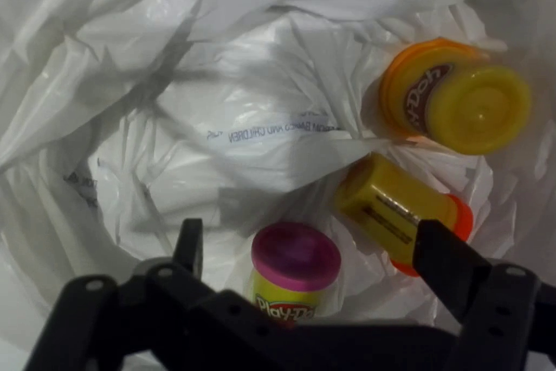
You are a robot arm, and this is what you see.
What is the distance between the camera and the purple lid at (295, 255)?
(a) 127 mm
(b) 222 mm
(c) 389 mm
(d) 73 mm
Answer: (b) 222 mm
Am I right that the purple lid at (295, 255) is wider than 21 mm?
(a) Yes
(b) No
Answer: (a) Yes
